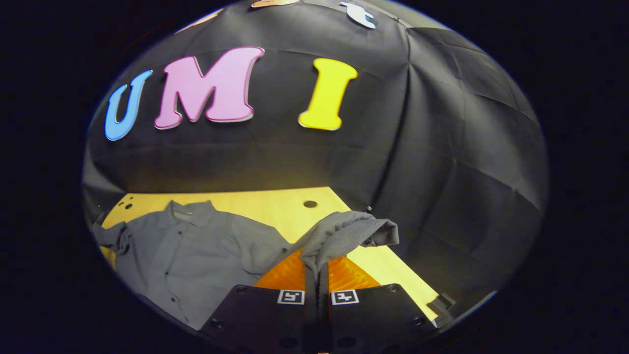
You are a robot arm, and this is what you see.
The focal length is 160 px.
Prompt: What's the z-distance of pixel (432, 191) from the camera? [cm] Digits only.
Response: 50.5

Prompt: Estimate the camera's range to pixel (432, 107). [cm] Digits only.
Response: 45.2

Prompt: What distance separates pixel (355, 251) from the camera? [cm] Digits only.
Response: 36.2

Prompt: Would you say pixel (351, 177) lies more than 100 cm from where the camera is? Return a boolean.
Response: false

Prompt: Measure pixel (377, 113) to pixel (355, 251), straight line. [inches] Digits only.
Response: 22.9

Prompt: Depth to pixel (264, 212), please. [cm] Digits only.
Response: 50.4

